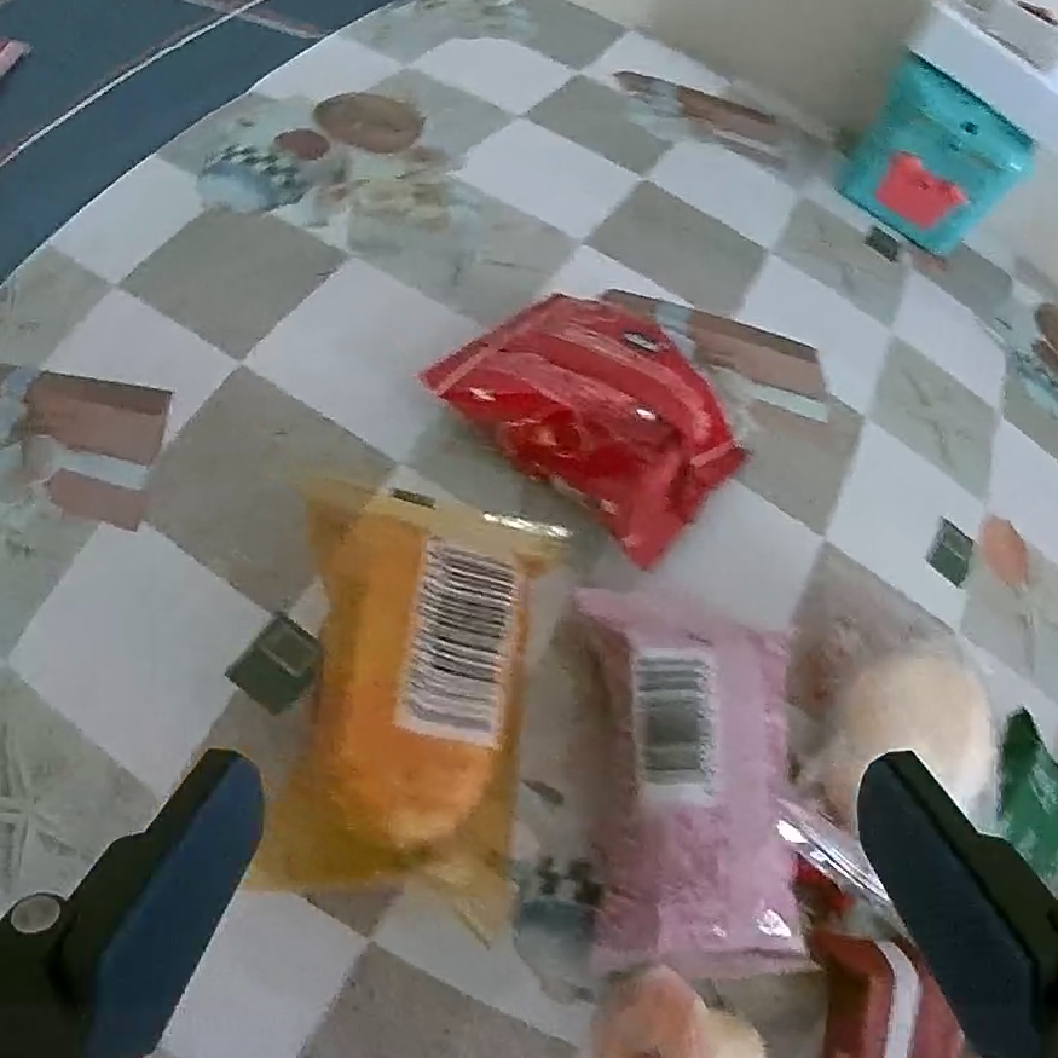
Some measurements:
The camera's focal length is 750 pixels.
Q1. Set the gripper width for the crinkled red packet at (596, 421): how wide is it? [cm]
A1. 8.3 centimeters, roughly.

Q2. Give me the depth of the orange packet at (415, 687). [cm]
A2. Somewhere near 15.9 centimeters.

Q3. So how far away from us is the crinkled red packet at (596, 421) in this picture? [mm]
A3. 211 millimeters.

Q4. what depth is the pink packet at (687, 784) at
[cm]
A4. Approximately 17.3 centimeters.

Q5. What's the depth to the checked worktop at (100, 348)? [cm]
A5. The depth is 21.7 centimeters.

